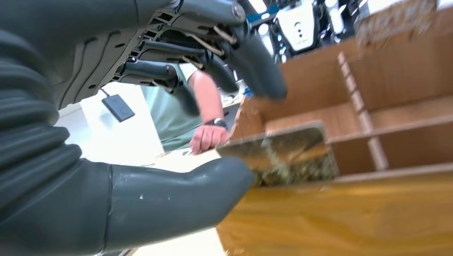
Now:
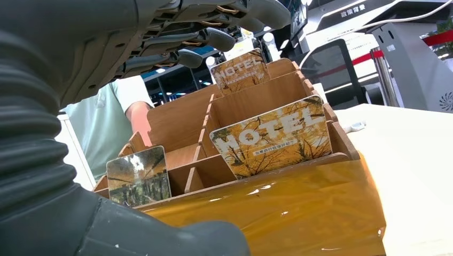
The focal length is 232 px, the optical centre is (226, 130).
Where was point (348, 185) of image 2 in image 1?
out of view
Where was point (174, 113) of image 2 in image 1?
[284, 77]
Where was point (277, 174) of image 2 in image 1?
out of view
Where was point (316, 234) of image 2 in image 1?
out of view
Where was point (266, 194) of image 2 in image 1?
out of view
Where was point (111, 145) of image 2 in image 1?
[172, 113]
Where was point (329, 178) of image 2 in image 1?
out of view
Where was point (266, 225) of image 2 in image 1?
out of view
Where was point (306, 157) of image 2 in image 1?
out of view
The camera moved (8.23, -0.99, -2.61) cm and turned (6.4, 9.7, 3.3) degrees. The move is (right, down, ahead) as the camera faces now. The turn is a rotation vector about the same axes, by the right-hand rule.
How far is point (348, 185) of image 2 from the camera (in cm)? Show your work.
Match in image 1: out of view, so can't triangulate
Estimated depth ≈ 11.7 cm
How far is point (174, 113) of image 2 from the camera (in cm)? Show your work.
Match in image 1: (284, 77)
Lens distortion: small
Corrected for the turn = (284, 77) rotated by (-6.4, -9.7, -3.3) degrees = (241, 103)
Shift in x = 241 − 174 = 67 px
Pixels from centre = 241 − 226 = 15 px
Depth = (focal length × move right − pixels from centre × move ahead) ÷ shift = (232 × 8.23 − 15 × (-2.61)) ÷ 67 = (1909.36 − (-39.15)) ÷ 67 = 1948.51 ÷ 67 = 29.1 cm
